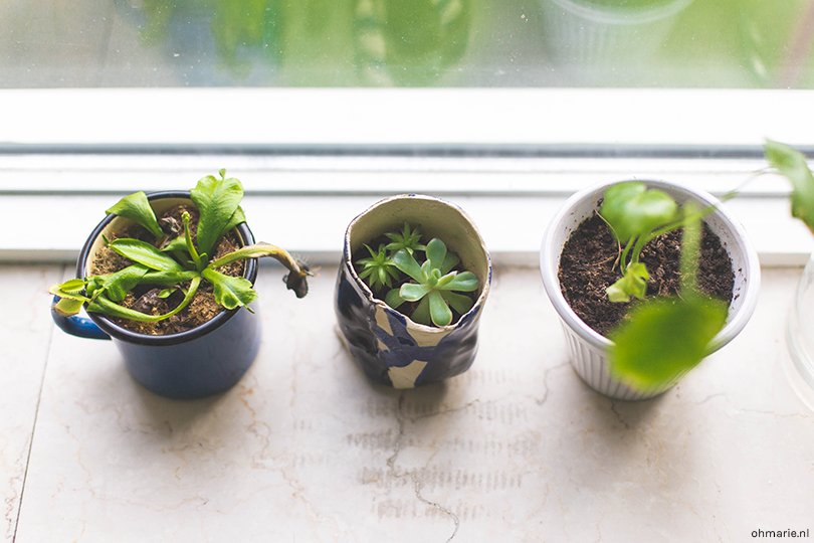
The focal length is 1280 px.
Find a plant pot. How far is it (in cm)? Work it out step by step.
Pixel: (598, 344)
Edges: (558, 314), (751, 245)
Size in pixels = sqrt((751 - 558)^2 + (314 - 245)^2) = 205 px
Actual size ≈ 9.3 cm
Depth = focal length * actual size / size in pixels = 1280 * 9.3 / 205 = 58.1 cm
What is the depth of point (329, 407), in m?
0.639
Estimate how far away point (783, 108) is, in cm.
64.3
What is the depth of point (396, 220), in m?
0.601
